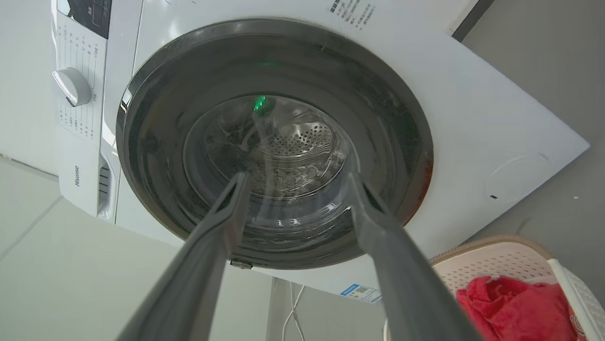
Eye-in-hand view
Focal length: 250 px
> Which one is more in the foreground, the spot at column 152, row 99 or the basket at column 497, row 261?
spot at column 152, row 99
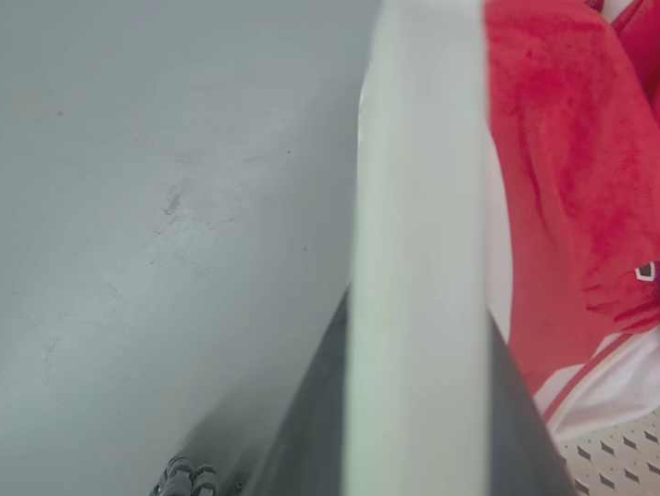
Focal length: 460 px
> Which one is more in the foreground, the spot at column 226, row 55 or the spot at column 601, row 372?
spot at column 601, row 372
